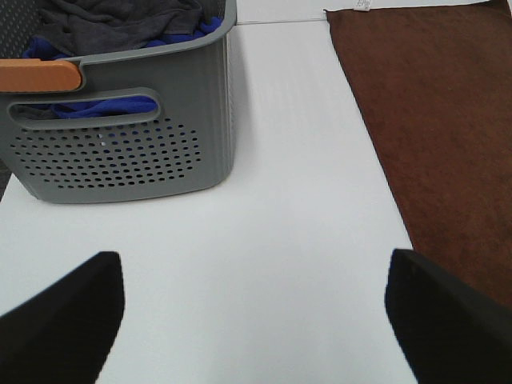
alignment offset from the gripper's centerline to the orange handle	6in left and 1in up
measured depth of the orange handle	11in
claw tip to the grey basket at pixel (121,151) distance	11in
